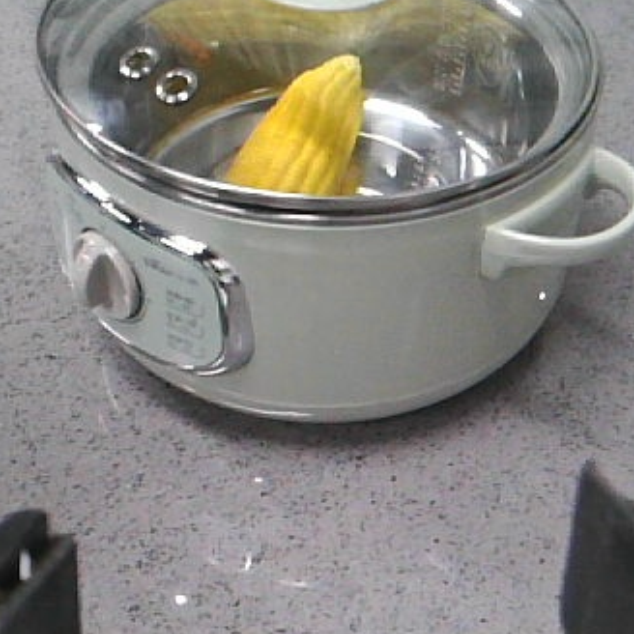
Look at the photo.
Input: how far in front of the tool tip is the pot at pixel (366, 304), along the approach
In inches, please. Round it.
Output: Approx. 9 in.
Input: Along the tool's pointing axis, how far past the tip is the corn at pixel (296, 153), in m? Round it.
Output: The corn at pixel (296, 153): 0.33 m.
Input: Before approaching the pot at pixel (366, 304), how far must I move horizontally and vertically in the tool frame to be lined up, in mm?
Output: Shift 21 mm right and 54 mm down.
